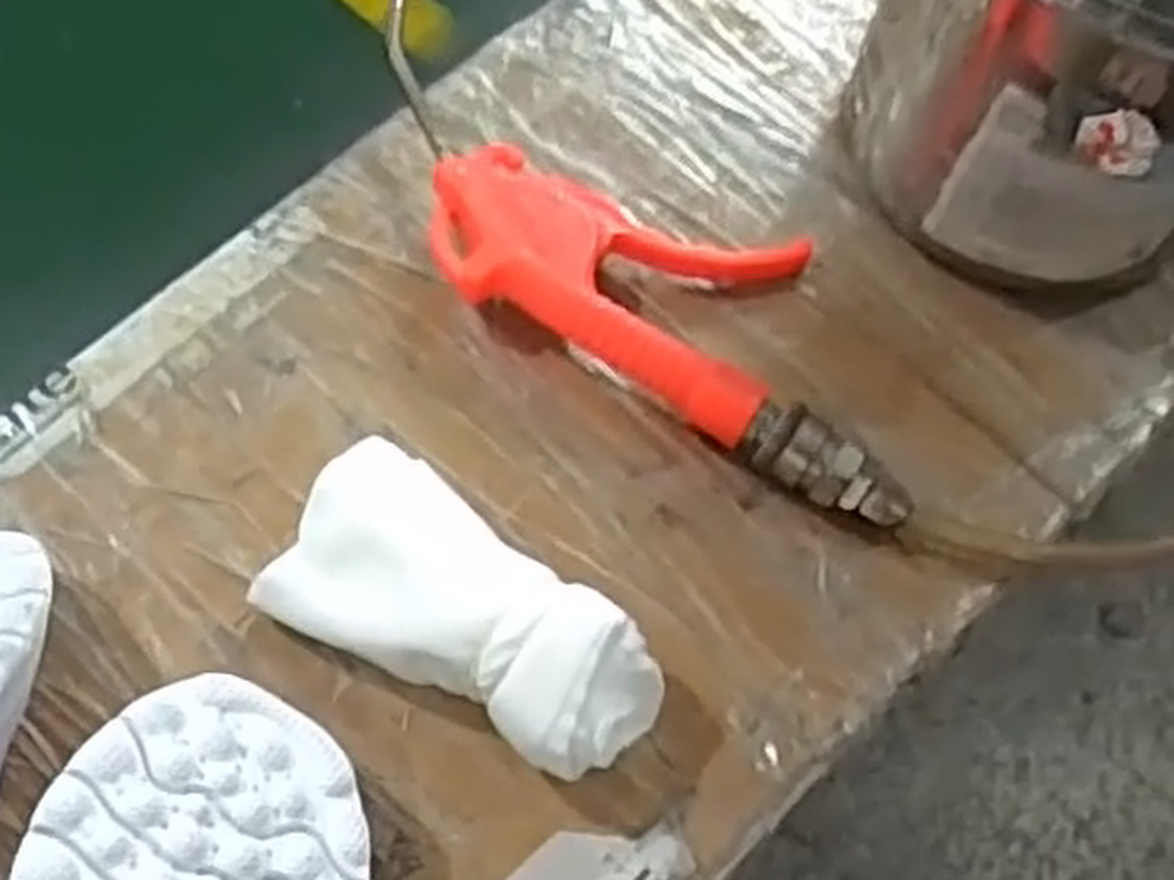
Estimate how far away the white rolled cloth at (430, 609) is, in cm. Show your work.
Endpoints: (301, 511), (657, 719)
Physical size ≈ 12.2 cm
Apparent size = √((657 - 301)² + (719 - 511)²) = 412 px
Focal length ≈ 1320 px
Depth = focal length · physical size / apparent size = 1320 · 12.2 / 412 = 39.1 cm
